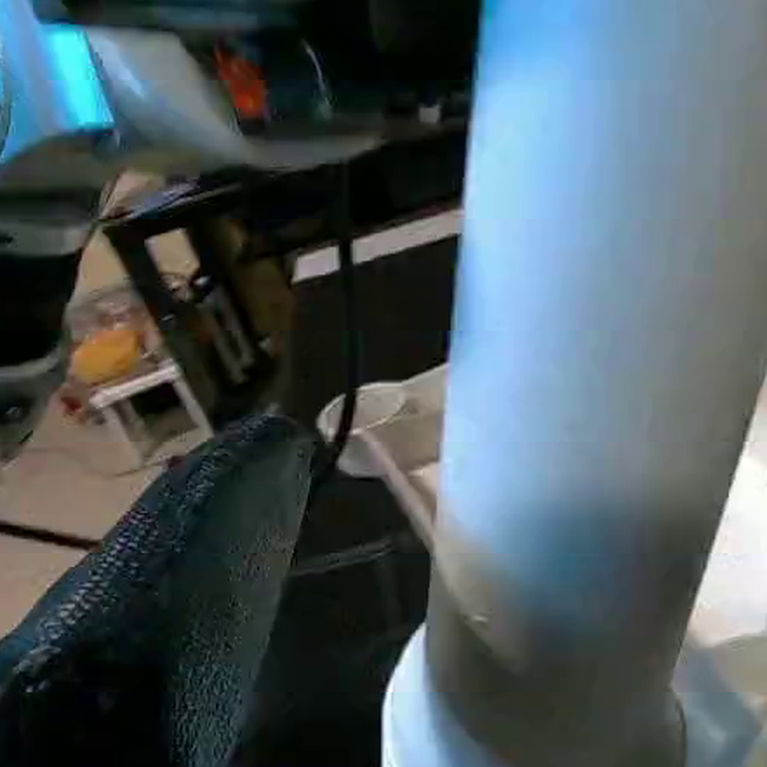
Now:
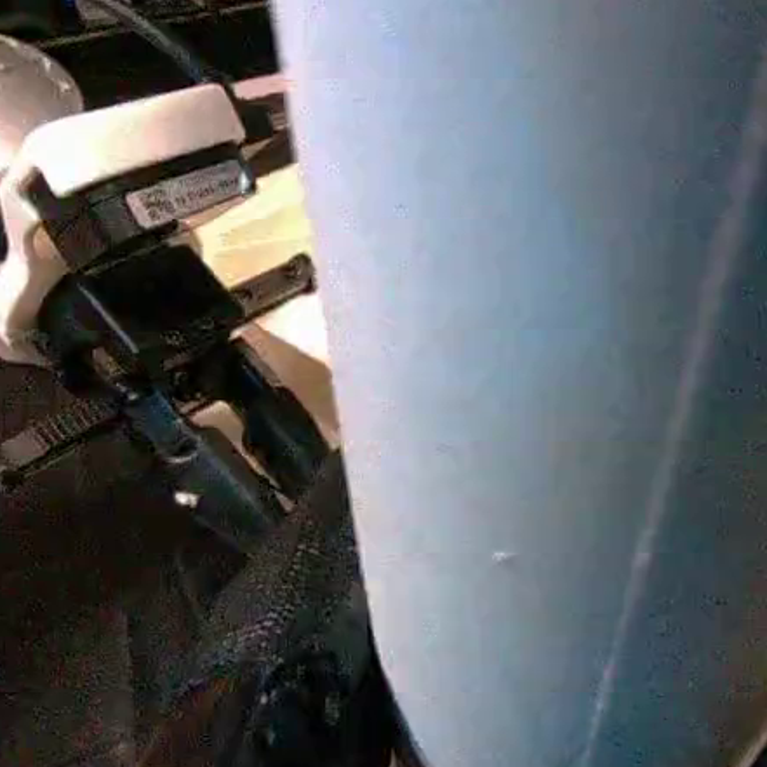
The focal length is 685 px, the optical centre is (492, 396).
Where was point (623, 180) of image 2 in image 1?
out of view
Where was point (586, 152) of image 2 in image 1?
out of view
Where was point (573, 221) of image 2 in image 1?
out of view
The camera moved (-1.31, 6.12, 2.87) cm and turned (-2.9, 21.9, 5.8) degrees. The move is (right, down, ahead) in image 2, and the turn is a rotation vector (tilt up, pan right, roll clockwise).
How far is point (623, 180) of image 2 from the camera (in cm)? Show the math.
In image 1: out of view, so can't triangulate
Depth by eye ≈ 3.8 cm
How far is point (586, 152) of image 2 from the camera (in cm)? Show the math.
In image 1: out of view, so can't triangulate
Depth by eye ≈ 3.7 cm
